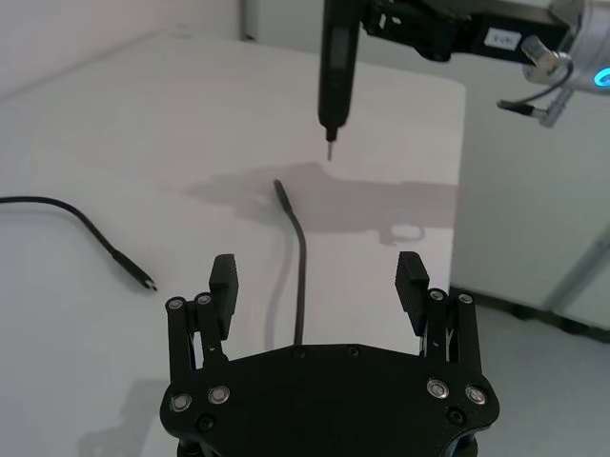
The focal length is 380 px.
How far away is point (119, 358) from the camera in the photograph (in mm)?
198

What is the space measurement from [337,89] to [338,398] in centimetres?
23.8

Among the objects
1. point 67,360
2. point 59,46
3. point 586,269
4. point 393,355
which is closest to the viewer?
point 393,355

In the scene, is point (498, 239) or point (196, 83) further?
point (498, 239)

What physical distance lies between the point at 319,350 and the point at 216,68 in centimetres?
54.1

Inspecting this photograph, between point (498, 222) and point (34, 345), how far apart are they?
3.601ft

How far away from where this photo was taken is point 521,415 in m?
0.982

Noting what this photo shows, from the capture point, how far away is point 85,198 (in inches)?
11.71

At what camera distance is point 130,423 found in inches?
6.83

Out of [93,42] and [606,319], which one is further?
[606,319]

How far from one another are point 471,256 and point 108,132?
3.479ft

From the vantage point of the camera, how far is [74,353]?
0.197 m

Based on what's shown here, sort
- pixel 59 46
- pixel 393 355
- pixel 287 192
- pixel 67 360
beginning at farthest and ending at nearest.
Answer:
1. pixel 59 46
2. pixel 287 192
3. pixel 67 360
4. pixel 393 355

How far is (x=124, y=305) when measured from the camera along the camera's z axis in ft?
0.736

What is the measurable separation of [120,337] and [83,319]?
27mm

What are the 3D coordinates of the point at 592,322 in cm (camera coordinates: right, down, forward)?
(92.1, 29.5, 118.5)

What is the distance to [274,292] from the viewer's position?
0.243 m

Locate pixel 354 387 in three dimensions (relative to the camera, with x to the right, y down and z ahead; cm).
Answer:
(1.3, 4.2, 10.0)

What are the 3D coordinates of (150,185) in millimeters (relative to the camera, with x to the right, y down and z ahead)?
(-131, -38, 318)

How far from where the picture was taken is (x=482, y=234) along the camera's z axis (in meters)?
1.088

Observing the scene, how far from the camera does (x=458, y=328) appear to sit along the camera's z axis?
0.133 m

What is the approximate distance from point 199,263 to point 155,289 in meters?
0.034

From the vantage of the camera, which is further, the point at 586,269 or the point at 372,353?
the point at 586,269
